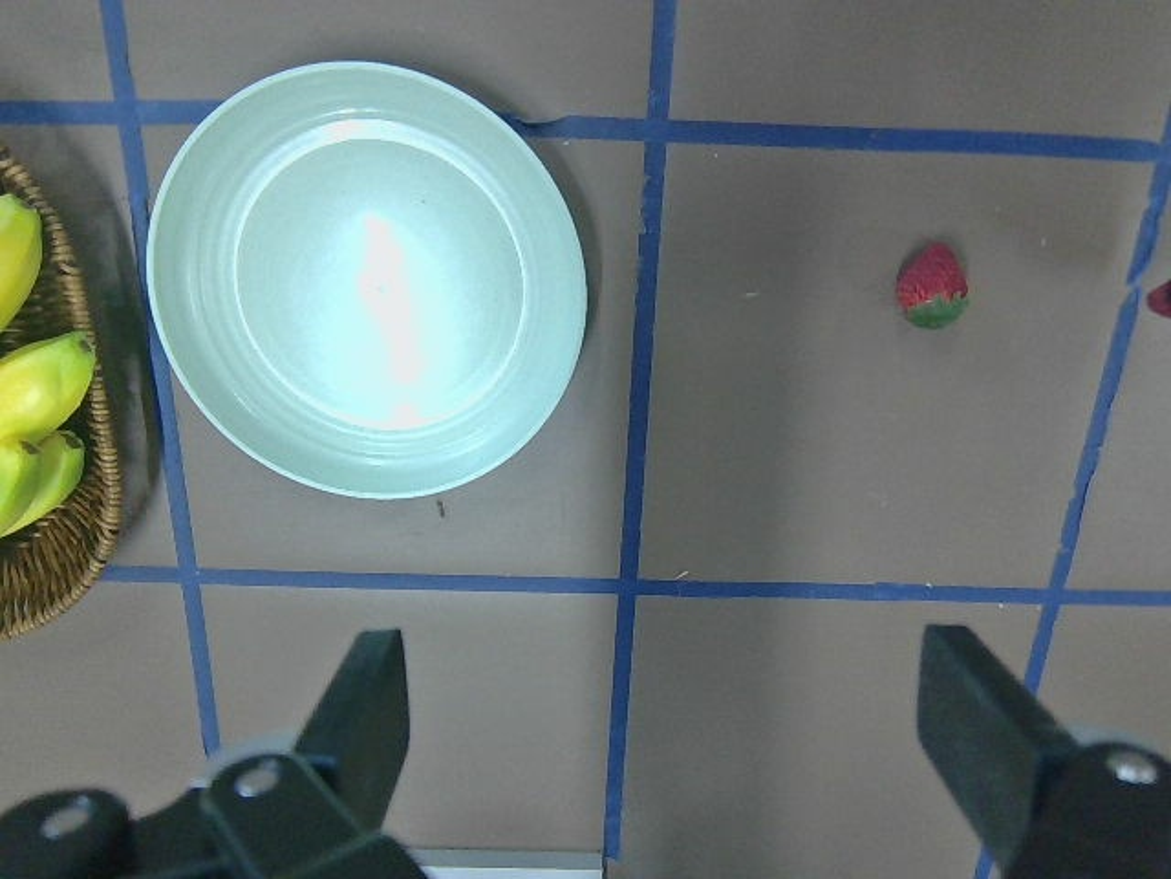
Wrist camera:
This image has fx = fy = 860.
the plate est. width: 195 mm
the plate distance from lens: 402 mm
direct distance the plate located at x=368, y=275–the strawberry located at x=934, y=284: 261 mm
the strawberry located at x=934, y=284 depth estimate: 389 mm
